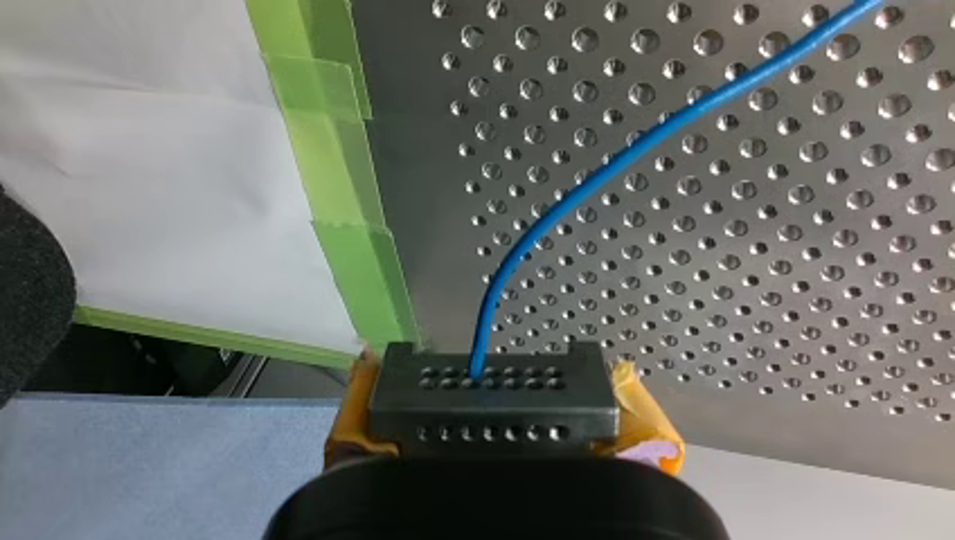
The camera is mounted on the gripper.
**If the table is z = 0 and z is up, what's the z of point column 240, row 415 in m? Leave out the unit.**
0.04

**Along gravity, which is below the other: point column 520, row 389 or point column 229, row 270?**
point column 229, row 270

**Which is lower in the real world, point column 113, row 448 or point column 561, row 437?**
point column 113, row 448

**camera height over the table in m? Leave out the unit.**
0.22

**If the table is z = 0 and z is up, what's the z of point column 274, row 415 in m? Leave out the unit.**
0.03

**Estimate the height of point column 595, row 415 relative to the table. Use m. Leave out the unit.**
0.16

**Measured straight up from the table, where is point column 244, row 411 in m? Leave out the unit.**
0.04

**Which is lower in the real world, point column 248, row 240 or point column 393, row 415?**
point column 248, row 240

